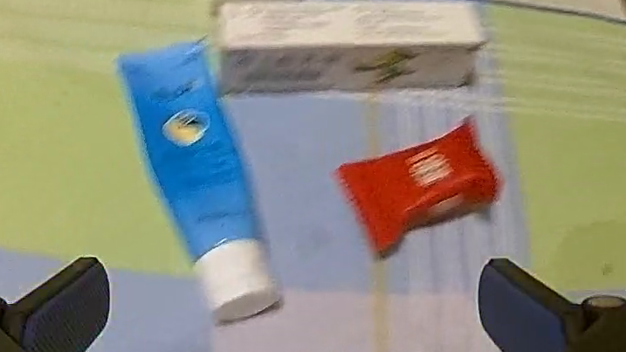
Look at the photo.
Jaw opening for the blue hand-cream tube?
approx. 3.7 cm

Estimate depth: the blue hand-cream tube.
approx. 28.1 cm

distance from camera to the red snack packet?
approx. 27.2 cm

